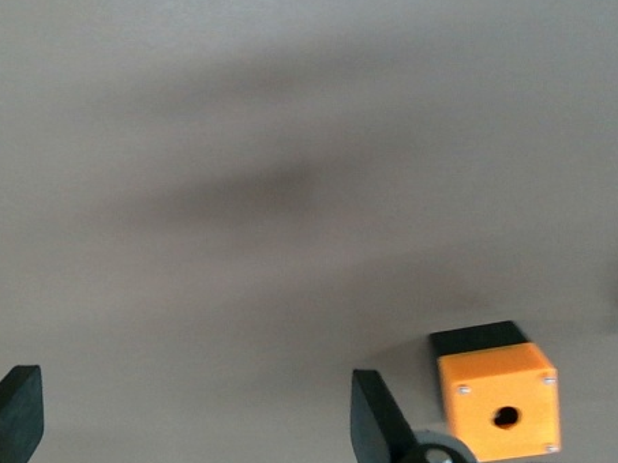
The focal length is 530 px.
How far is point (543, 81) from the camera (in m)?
0.368
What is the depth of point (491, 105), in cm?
37.6
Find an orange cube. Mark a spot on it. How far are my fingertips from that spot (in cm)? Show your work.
Where the fingertips would meet: pixel (202, 383), depth ≈ 16.4 cm
Orange cube: pixel (495, 398), depth ≈ 38.3 cm
Ahead = object depth − fingertip depth = 38.3 − 16.4 = 21.9 cm
Right of the fingertips ≈ 20.0 cm
Down from the fingertips ≈ 9.2 cm
Distance = √(ahead² + right² + down²) = √(21.9² + 20.0² + 9.2²) = 31.1 cm
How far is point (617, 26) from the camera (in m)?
0.354
